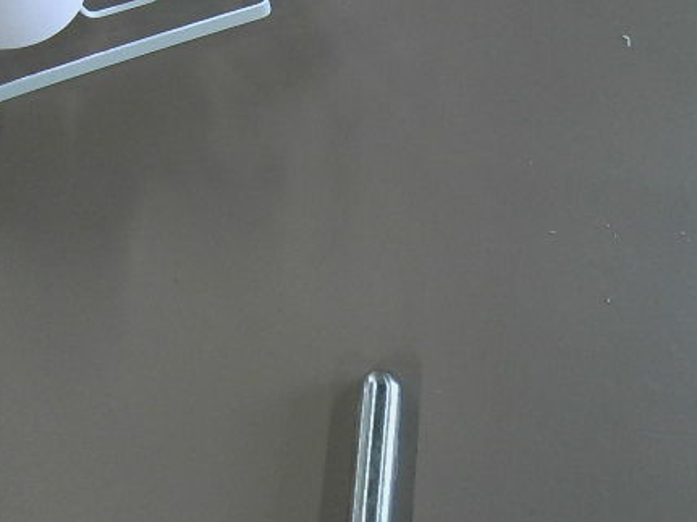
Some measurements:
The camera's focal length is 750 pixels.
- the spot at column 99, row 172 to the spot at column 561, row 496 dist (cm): 31.4
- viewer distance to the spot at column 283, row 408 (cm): 41.0
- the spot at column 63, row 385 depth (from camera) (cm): 41.2
